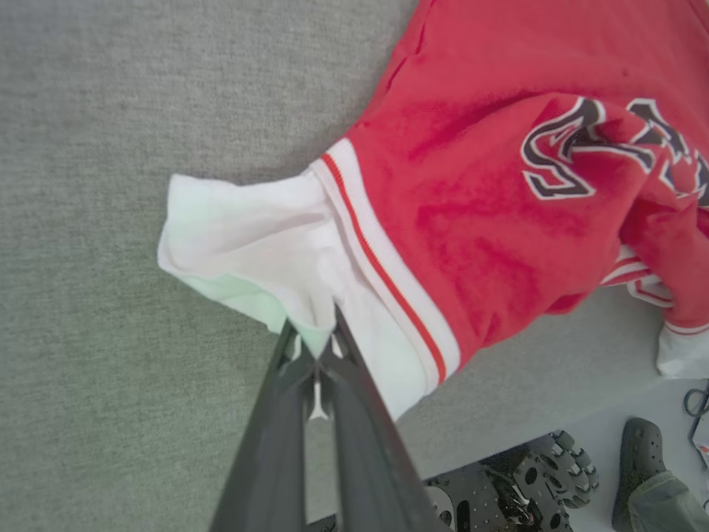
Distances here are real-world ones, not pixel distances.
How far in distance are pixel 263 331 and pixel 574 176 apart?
0.166 meters

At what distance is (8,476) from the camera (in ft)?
0.359

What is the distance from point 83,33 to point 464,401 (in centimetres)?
23.7

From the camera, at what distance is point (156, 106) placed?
4.25 inches

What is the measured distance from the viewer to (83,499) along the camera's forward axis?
0.121 m

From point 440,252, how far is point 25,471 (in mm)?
172

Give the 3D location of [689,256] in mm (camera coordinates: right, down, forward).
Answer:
(194, -5, 221)

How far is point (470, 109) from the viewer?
0.529 ft

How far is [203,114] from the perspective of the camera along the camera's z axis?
114mm

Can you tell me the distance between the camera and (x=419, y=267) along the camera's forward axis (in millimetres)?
150

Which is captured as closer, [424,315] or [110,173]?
[110,173]

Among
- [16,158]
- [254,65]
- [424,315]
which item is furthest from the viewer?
[424,315]

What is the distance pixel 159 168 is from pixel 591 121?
0.197 meters

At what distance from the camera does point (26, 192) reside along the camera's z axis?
96 millimetres

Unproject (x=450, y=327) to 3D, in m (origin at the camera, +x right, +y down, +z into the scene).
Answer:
(0.038, 0.025, 0.152)

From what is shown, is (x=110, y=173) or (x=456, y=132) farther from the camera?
(x=456, y=132)

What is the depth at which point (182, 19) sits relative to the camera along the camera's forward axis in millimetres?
109

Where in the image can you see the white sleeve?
[246, 244]
